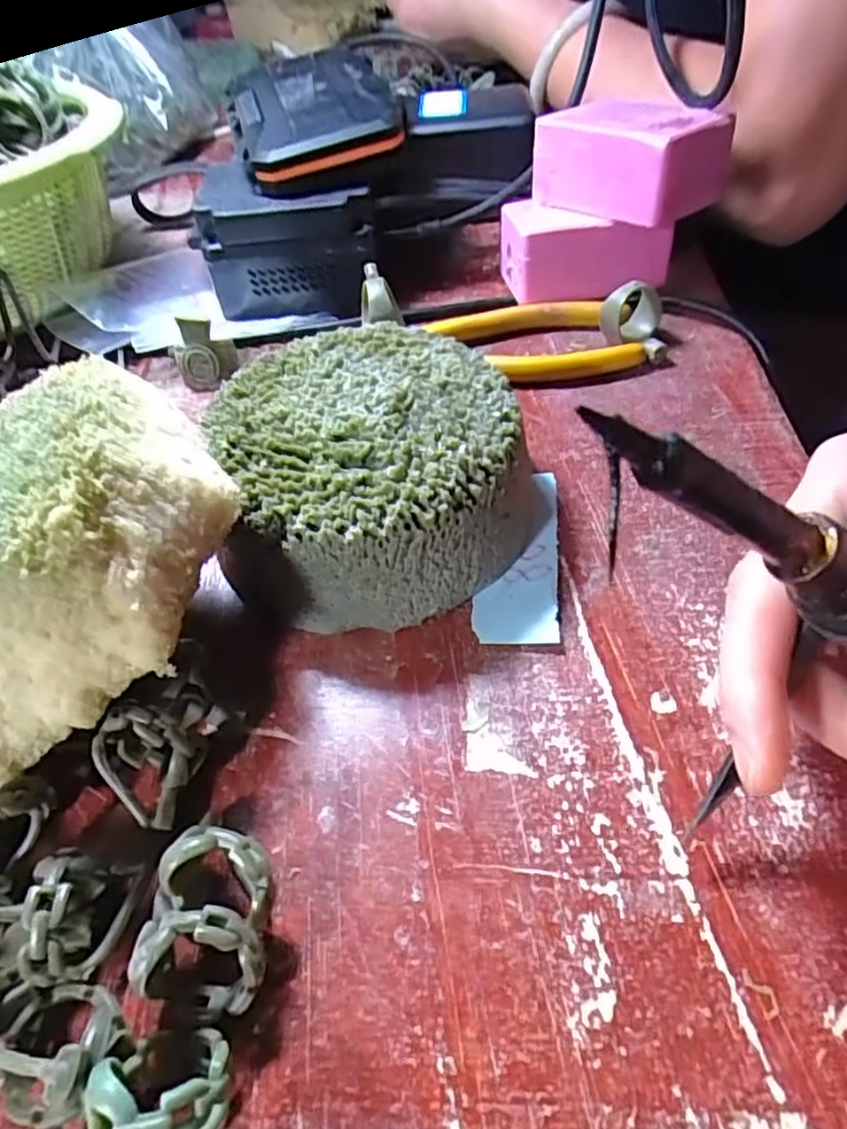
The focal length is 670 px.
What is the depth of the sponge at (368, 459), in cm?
21.9
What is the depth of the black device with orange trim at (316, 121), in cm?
31.9
